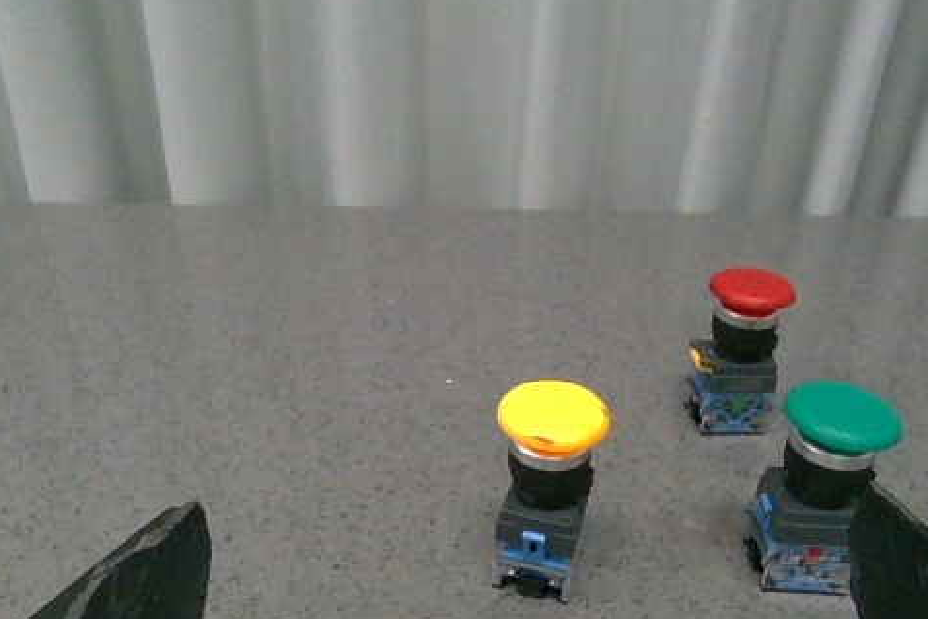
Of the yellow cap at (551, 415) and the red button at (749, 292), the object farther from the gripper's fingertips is the red button.
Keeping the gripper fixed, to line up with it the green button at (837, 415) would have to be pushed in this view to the left.
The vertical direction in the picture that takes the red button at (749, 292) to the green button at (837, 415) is down.
